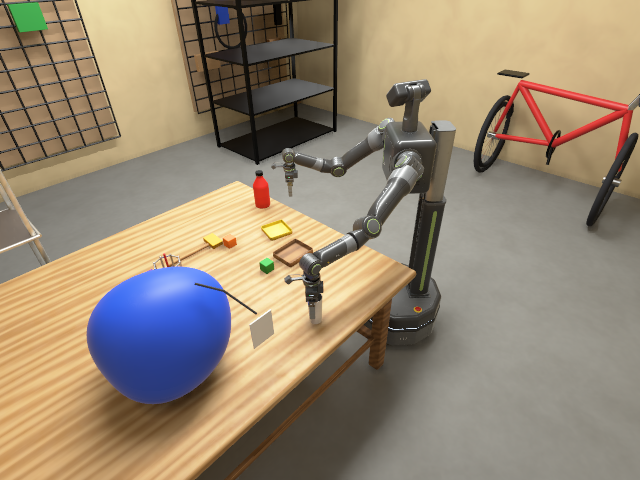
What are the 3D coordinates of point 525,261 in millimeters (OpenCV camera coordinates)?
(1591, 166, 3014)

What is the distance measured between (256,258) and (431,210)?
36.20 inches

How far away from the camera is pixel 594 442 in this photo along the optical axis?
190.0cm

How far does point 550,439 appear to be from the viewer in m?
1.92

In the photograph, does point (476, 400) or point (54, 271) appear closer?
point (54, 271)

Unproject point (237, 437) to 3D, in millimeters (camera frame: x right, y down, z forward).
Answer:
(-258, 619, 1219)

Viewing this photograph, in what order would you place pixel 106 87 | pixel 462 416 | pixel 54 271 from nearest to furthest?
pixel 54 271
pixel 462 416
pixel 106 87

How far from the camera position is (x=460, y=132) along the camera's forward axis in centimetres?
468.1

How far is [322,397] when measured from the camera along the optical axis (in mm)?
2115

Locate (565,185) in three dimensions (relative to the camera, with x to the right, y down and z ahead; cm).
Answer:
(250.8, -55.7, 397.5)

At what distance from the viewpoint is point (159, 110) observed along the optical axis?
467.2 cm

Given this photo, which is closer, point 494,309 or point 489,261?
point 494,309

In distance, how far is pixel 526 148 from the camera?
13.929ft

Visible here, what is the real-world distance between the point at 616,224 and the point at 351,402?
293.1cm

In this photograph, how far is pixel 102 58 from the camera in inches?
158.35

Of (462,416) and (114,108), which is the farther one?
(114,108)

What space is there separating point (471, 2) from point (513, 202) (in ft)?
6.92

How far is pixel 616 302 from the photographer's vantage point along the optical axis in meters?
2.65

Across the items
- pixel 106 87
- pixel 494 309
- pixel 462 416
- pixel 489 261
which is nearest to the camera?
pixel 462 416

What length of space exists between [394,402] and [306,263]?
1142 millimetres

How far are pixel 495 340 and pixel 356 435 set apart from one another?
107.5 centimetres

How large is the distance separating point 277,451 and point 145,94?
4.15 meters

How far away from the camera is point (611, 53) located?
11.190 feet
